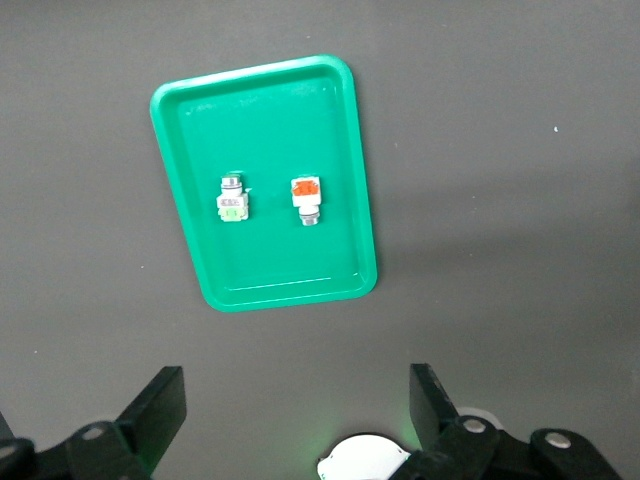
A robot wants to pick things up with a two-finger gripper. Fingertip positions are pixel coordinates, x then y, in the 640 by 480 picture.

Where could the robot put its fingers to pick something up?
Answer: [[289, 202], [329, 196]]

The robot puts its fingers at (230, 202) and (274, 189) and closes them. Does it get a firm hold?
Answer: No

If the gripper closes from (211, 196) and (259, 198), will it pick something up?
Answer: Yes

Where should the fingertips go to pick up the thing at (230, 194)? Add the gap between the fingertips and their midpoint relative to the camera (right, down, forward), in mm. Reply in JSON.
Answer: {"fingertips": [[215, 196], [254, 195]], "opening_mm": 57, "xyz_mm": [-125, -68, 550]}

